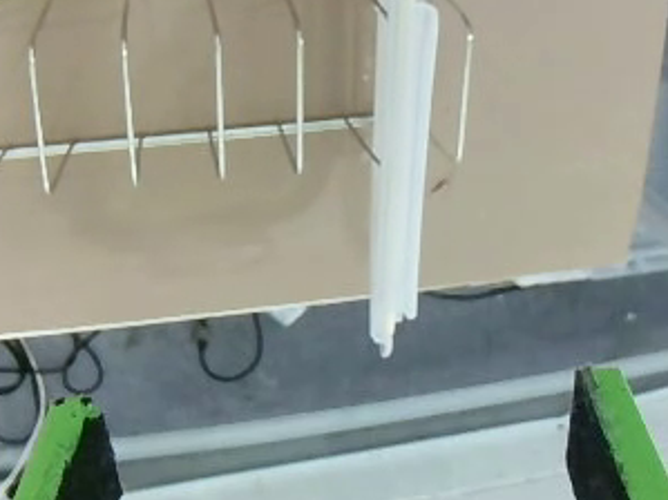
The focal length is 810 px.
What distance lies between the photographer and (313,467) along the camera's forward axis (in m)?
1.700

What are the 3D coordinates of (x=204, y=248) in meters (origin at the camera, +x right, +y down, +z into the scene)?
(-0.076, 0.000, 0.470)

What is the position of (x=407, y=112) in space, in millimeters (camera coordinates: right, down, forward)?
(25, -47, 275)

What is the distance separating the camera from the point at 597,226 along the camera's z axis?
51.7cm

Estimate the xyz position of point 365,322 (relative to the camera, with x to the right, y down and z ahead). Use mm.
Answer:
(64, 149, 1663)

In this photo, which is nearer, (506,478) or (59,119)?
(59,119)

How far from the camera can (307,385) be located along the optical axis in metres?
1.711

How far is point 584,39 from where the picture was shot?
0.449 metres

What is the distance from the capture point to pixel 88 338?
1.549 metres

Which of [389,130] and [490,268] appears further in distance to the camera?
[490,268]

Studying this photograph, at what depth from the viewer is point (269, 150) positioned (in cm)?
44.7

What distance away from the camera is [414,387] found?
1.773 m

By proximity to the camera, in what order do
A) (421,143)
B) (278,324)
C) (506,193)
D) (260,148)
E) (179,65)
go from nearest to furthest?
1. (421,143)
2. (179,65)
3. (260,148)
4. (506,193)
5. (278,324)

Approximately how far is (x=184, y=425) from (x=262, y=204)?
1.333 meters

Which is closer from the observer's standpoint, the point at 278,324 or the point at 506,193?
the point at 506,193

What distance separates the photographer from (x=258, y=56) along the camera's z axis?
0.420m

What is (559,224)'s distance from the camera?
51.0 centimetres

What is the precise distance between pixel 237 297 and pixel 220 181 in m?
0.078

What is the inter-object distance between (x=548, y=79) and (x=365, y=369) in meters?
1.317

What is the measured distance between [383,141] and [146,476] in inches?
60.23

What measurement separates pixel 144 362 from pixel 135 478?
0.272 metres

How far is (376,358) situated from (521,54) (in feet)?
4.301

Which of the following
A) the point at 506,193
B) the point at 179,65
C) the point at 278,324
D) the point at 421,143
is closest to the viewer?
the point at 421,143
